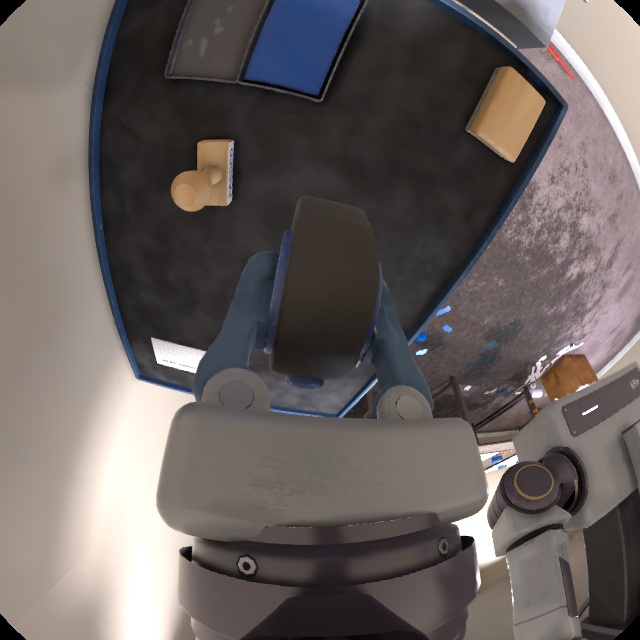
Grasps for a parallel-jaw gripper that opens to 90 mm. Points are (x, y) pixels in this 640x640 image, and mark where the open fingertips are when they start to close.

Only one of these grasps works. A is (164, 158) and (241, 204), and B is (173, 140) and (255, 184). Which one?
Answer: A

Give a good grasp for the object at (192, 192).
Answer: [[184, 156], [221, 207]]

